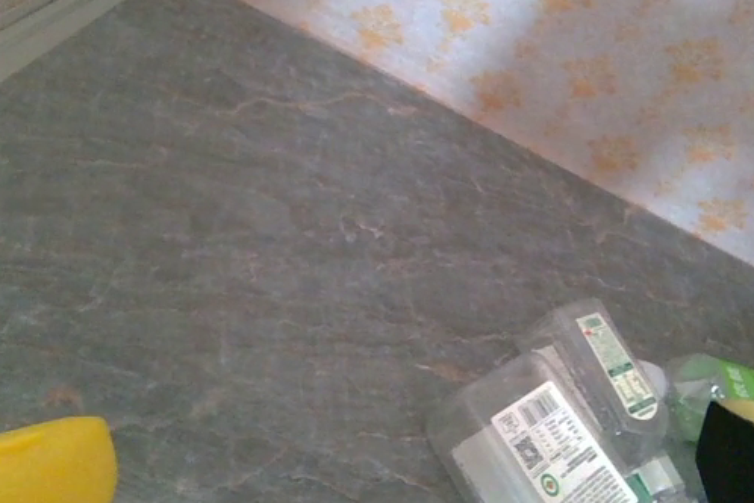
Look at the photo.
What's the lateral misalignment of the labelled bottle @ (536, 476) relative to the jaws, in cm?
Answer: Right 7.5 centimetres
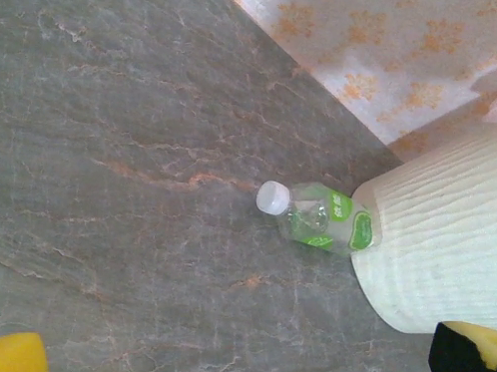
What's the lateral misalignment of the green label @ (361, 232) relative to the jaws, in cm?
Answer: Right 13.7 centimetres
